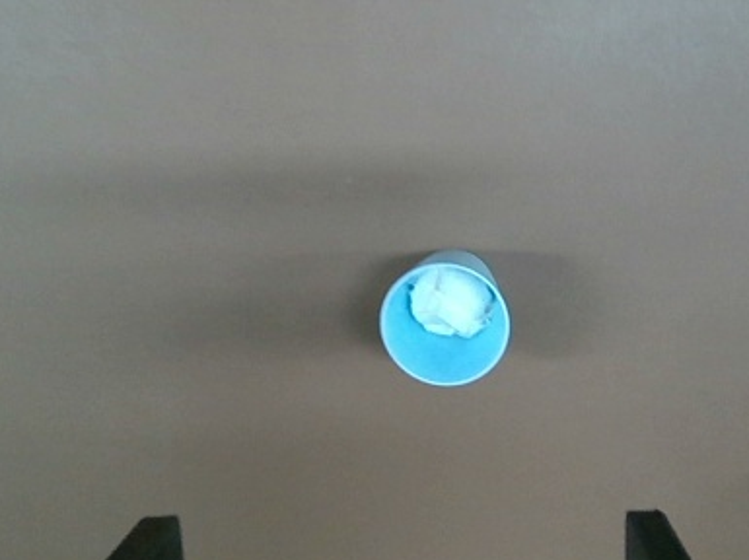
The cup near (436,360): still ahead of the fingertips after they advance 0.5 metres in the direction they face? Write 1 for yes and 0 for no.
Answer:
0
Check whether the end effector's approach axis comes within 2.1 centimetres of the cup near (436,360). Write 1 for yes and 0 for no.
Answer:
0
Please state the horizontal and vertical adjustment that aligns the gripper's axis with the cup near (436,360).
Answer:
right: 0.001 metres; down: 0.051 metres
